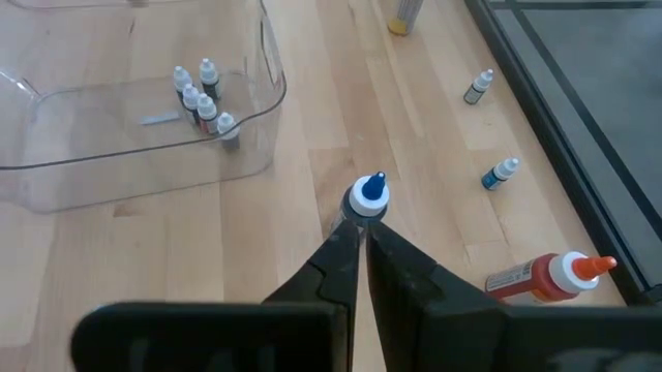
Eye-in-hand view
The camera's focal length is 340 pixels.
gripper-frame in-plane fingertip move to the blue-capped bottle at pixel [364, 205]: Right by 1.3 cm; down by 4.0 cm.
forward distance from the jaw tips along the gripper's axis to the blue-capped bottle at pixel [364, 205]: 12.1 cm.
